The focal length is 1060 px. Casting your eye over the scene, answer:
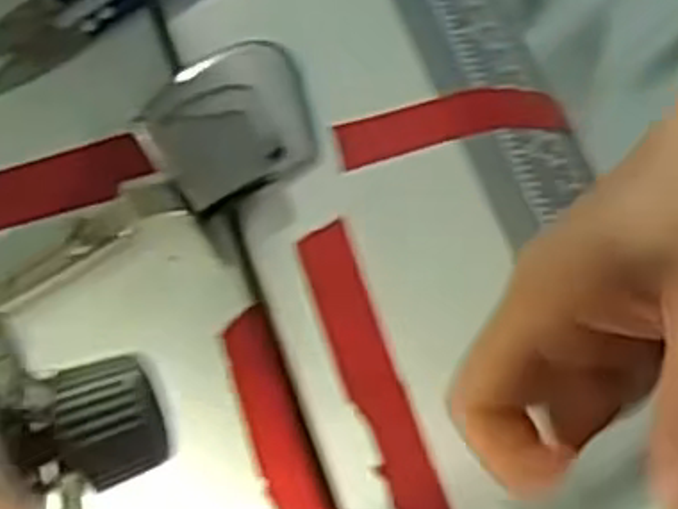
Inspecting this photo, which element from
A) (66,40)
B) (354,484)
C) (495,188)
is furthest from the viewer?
(66,40)

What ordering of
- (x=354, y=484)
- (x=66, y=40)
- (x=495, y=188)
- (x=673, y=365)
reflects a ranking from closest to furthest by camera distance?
1. (x=673, y=365)
2. (x=354, y=484)
3. (x=495, y=188)
4. (x=66, y=40)

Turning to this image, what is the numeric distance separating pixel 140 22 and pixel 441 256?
0.440 feet

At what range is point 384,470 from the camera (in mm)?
299

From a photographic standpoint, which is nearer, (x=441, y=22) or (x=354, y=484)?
(x=354, y=484)

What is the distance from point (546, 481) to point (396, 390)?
69mm

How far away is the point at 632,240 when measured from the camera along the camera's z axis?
0.825 ft

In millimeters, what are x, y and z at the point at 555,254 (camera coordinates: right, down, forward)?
(54, 0, 259)

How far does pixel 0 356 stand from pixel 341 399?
0.100 m

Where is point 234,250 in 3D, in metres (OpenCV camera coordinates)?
(-0.032, -0.001, 0.332)

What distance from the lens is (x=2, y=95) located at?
0.365m

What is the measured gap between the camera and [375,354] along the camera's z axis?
31.9 cm

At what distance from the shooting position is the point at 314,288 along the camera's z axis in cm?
32.8

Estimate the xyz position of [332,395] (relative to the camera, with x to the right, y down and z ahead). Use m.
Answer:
(-0.002, 0.042, 0.313)

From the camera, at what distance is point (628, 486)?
25.4 cm

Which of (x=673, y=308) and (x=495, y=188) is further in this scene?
(x=495, y=188)

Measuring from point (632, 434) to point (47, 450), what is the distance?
0.465 feet

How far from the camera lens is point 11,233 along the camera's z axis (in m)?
0.343

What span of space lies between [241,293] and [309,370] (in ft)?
0.107

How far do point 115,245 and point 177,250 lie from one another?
0.061 feet

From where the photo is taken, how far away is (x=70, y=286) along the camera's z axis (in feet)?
1.082

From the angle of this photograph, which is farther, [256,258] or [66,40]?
[66,40]

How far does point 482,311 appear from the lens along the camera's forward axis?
31.9 centimetres
